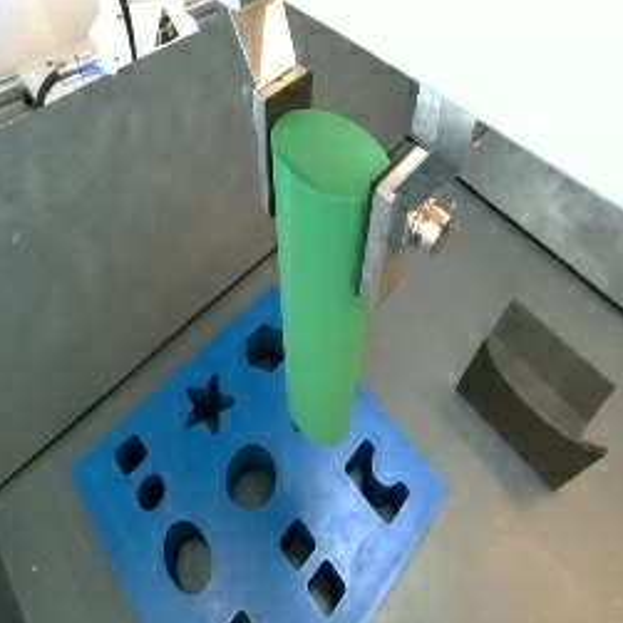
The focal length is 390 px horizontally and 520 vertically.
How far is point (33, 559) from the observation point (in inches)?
13.03

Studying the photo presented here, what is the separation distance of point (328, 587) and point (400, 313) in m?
0.25

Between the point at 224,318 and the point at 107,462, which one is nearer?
the point at 107,462

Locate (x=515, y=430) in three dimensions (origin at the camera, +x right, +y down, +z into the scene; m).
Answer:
(0.206, 0.091, 0.395)

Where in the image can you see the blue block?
(266, 482)

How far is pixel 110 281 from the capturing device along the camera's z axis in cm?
39.3

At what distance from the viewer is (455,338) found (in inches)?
18.44

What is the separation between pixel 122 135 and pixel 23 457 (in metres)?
0.26

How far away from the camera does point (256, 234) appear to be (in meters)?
0.49

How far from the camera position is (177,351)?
43.4cm

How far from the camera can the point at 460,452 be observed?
15.87 inches

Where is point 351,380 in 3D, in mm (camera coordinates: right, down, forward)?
(20, 27, 201)

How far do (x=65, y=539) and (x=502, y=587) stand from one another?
0.39 m

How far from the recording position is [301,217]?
132 millimetres

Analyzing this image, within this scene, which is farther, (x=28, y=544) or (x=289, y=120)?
(x=28, y=544)

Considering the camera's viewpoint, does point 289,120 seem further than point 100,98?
No

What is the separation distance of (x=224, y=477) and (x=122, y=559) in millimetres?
88

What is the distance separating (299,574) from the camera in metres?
0.30
